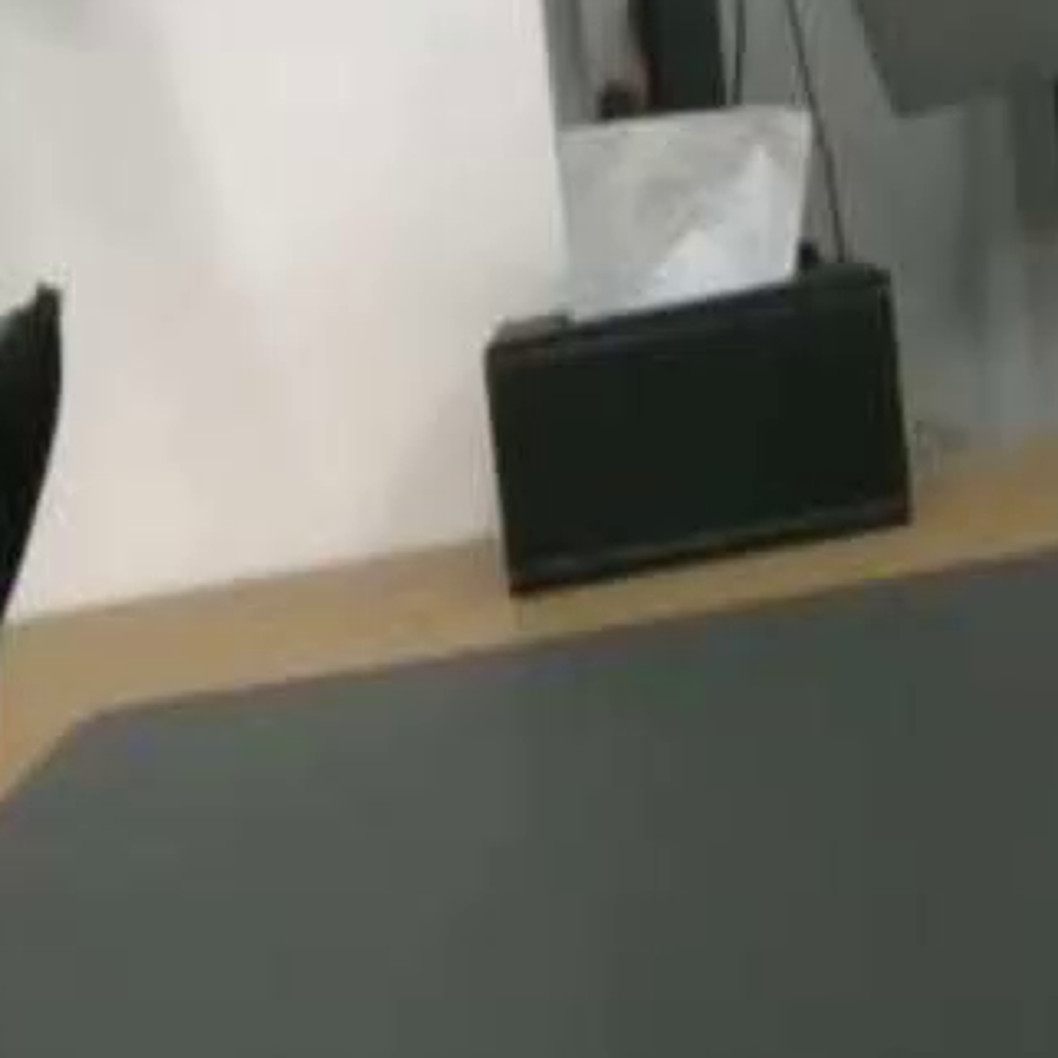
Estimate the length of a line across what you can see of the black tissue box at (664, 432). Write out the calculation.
Physical span: about 19.4 cm
Opposite edges: (498, 463), (899, 390)
Apparent span = sqrt((899 - 498)^2 + (463 - 390)^2) = 408 px
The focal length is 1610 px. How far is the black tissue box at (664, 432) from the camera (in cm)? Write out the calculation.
Distance from the camera = focal length * physical span / apparent span = 1610 * 19.4 / 408 = 76.6 cm
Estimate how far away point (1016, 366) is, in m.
3.17
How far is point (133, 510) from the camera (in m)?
0.96
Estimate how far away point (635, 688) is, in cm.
60.9
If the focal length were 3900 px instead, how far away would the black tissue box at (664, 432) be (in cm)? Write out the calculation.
Distance from the camera = focal length * physical span / apparent span = 3900 * 19.4 / 408 = 185.4 cm
